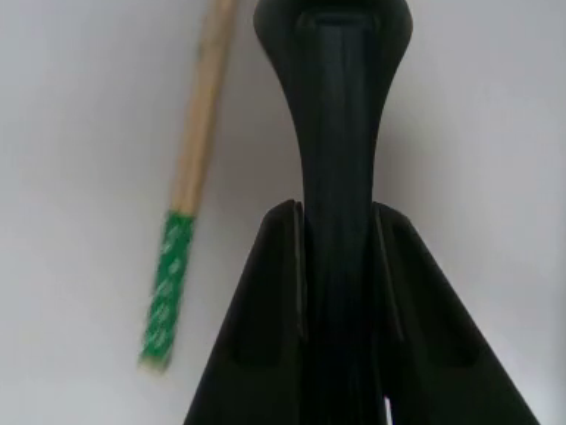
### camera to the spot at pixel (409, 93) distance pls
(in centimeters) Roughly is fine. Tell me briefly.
From the lens, the spot at pixel (409, 93) is about 24 centimeters away.

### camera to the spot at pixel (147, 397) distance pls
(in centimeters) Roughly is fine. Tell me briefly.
From the lens, the spot at pixel (147, 397) is about 23 centimeters away.

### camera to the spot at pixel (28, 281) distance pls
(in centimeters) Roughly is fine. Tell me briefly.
From the lens, the spot at pixel (28, 281) is about 24 centimeters away.

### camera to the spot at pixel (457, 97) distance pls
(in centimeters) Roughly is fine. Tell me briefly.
From the lens, the spot at pixel (457, 97) is about 24 centimeters away.

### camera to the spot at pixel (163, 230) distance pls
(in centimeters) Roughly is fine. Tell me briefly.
From the lens, the spot at pixel (163, 230) is about 24 centimeters away.

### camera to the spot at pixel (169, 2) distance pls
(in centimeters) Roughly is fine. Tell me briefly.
From the lens, the spot at pixel (169, 2) is about 25 centimeters away.

